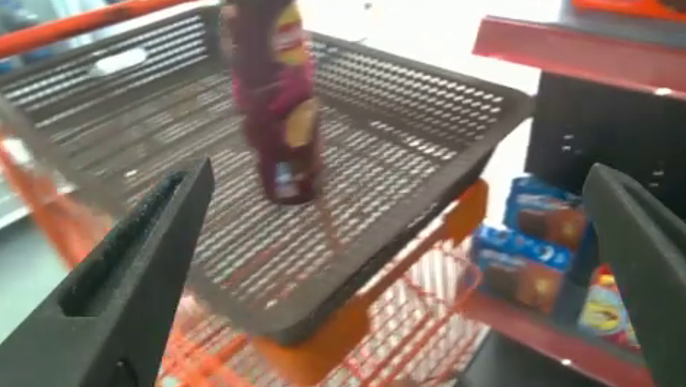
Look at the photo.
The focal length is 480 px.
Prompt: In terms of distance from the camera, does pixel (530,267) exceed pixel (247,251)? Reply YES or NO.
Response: YES

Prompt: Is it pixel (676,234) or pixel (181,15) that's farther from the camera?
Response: pixel (181,15)

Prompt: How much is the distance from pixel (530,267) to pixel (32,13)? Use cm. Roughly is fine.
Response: 133

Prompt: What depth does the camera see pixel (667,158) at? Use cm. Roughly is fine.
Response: 59

